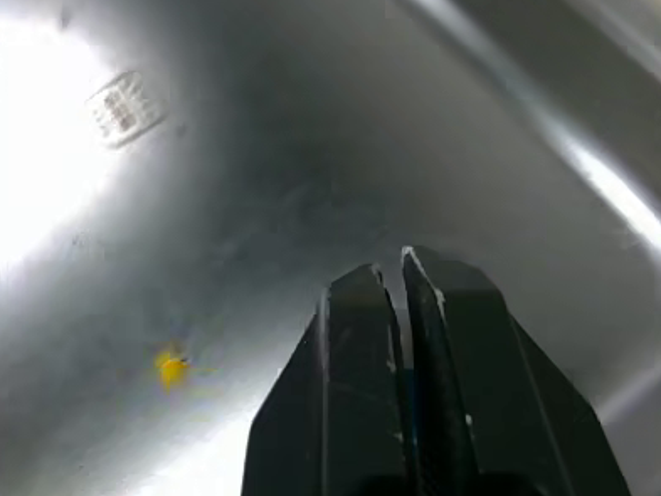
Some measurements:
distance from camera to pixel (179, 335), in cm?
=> 14.4 centimetres.
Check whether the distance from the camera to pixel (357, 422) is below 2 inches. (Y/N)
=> N.
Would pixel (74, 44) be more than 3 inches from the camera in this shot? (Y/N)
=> Y.
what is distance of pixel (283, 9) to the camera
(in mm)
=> 177 millimetres.
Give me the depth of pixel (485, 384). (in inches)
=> 2.6 inches.
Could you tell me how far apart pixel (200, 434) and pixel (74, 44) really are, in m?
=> 0.111 metres.
